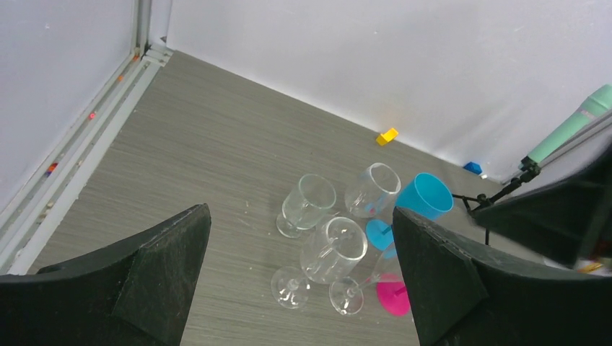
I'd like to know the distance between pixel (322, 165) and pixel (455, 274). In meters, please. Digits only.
0.62

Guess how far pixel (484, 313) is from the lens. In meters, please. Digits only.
0.07

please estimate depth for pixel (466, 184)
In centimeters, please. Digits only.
94

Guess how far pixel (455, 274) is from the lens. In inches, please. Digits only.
3

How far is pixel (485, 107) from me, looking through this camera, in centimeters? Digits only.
85

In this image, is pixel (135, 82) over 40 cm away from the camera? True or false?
True

